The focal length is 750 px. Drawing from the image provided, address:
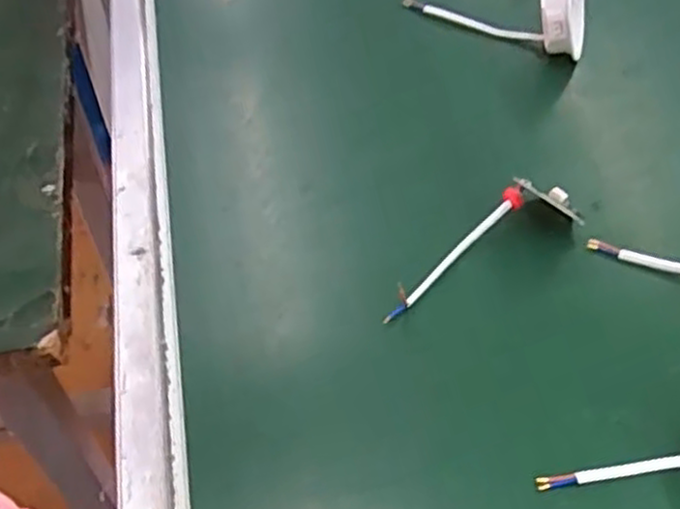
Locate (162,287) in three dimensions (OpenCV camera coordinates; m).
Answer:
(-0.101, 0.020, 0.438)

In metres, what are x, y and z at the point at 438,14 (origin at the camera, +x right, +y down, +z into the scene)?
(0.080, -0.191, 0.611)

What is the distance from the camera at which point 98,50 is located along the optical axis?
2.608 ft

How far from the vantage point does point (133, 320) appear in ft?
1.36

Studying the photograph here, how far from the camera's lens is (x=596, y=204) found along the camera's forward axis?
482mm

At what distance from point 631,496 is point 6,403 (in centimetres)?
48.8

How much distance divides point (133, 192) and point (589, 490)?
31.9cm

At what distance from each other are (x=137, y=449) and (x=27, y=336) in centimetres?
12.2

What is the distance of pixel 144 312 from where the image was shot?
1.376 feet

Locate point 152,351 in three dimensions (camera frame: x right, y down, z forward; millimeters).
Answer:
(-99, 52, 403)

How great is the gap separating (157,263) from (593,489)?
0.889ft

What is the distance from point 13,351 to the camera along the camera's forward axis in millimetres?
440

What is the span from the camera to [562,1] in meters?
0.54

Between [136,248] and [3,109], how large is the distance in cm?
19.7

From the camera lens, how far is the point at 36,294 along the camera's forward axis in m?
0.46

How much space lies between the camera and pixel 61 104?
22.57 inches

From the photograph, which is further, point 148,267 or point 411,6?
point 411,6

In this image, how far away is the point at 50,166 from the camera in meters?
0.54

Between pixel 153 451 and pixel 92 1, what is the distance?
54.9 centimetres
